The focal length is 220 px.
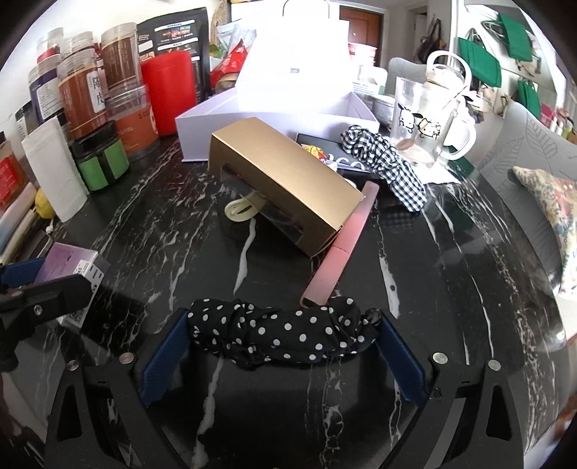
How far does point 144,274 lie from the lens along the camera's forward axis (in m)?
0.135

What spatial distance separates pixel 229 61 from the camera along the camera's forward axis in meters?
0.362

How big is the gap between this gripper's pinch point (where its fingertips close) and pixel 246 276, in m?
0.031

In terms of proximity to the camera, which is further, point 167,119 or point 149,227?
point 167,119

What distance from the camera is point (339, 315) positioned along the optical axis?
9.2cm

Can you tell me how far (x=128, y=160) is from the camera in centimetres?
25.4

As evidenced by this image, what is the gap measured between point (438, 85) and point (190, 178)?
0.430 metres

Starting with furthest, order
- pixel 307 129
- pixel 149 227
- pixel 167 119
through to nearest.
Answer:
pixel 167 119, pixel 307 129, pixel 149 227

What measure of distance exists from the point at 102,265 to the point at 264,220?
12.0 centimetres

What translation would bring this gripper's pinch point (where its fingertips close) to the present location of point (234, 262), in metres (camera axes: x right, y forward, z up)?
(-0.033, 0.013, 0.026)

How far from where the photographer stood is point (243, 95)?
353 millimetres

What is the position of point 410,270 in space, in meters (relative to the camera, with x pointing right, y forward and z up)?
(0.088, 0.137, -0.017)

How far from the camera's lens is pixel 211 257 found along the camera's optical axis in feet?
0.477

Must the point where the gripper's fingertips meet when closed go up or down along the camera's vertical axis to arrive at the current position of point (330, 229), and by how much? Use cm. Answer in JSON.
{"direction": "up", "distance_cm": 4.6}

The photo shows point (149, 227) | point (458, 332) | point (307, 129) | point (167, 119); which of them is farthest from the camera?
point (167, 119)

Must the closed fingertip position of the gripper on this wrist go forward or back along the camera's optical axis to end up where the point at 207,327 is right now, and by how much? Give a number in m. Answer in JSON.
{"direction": "back", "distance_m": 0.034}

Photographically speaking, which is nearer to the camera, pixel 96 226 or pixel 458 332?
pixel 458 332

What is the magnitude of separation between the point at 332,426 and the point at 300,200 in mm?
118

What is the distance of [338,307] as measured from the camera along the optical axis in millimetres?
94

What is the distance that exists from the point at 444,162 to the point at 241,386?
15.09 inches

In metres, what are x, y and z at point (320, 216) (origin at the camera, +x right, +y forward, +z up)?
(0.019, 0.116, 0.016)

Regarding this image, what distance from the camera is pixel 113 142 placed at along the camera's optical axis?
195 mm

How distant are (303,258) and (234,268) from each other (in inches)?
1.78

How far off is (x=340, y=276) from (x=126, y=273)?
152mm

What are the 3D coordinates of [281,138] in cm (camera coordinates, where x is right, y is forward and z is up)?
(-0.1, 13.9, 7.4)

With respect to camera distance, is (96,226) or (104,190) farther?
(104,190)

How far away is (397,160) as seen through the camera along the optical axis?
0.529 feet
